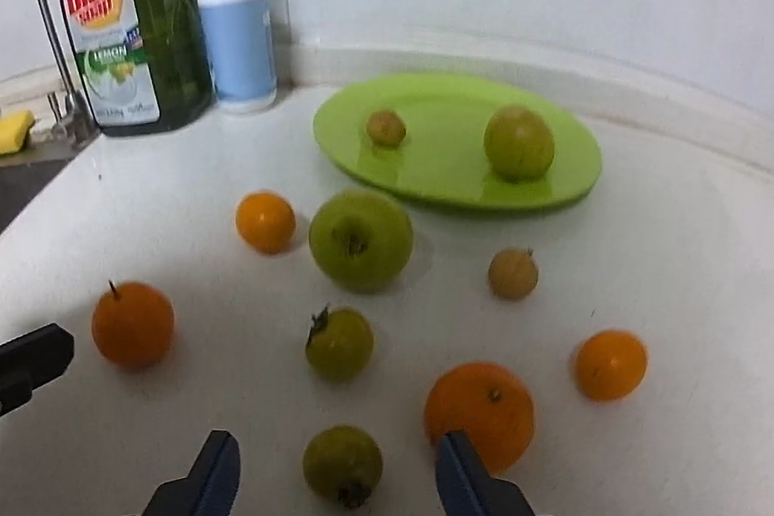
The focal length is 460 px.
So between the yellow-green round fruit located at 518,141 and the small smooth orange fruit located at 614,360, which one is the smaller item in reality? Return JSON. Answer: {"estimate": "small smooth orange fruit"}
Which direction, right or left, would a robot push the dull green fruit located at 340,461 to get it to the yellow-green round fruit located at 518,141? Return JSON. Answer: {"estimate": "right"}
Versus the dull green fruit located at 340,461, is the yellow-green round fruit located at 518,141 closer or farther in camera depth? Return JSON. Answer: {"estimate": "farther"}
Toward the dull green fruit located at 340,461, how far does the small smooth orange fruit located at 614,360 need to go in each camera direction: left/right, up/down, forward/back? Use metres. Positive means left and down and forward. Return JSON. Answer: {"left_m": 0.117, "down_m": 0.031, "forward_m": -0.018}
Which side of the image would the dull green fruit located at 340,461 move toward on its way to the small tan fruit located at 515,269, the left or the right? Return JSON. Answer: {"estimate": "right"}
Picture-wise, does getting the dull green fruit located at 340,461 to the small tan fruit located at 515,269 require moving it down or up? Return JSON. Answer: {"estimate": "up"}
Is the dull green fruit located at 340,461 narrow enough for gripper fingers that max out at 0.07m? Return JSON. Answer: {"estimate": true}
